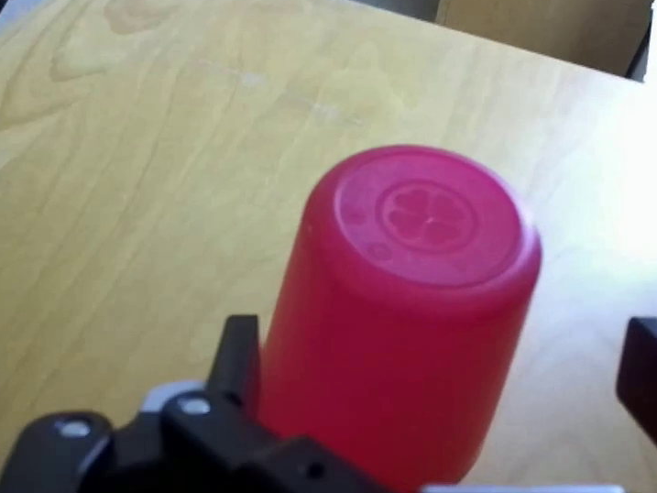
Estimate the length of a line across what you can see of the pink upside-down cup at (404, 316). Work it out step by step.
Physical size ≈ 5.8 cm
Edge pixels: (284, 278), (515, 351)
Size in the image = sqrt((515 - 284)^2 + (351 - 278)^2) = 242 px
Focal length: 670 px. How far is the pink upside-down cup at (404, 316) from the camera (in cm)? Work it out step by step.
Distance = focal length * physical size / size in the image = 670 * 5.8 / 242 = 16.1 cm
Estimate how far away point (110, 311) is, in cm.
23.1
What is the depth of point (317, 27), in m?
0.36
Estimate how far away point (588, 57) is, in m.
1.56
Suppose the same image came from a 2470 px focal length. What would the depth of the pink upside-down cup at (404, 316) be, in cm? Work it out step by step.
Distance = focal length * physical size / size in the image = 2470 * 5.8 / 242 = 59.2 cm
